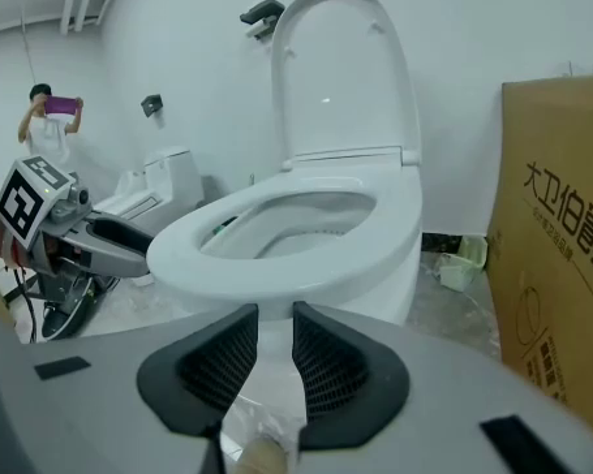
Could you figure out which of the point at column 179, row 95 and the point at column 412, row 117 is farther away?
The point at column 179, row 95

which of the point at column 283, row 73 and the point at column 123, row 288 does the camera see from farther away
The point at column 123, row 288

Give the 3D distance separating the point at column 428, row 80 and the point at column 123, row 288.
1725 millimeters

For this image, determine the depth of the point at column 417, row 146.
381 millimeters

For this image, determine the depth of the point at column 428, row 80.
466 millimeters

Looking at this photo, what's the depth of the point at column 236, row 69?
711 millimeters

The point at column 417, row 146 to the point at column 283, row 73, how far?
430 millimeters

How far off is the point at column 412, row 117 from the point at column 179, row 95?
1338 millimeters

